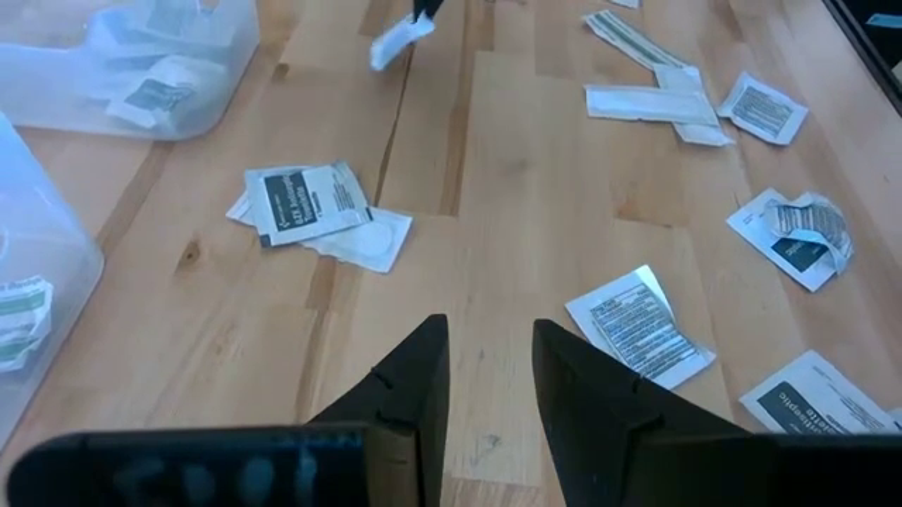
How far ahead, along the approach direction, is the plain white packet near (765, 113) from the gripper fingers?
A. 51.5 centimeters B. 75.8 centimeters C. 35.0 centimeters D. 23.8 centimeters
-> D. 23.8 centimeters
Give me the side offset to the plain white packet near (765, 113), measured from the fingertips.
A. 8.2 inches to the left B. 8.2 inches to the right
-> B. 8.2 inches to the right
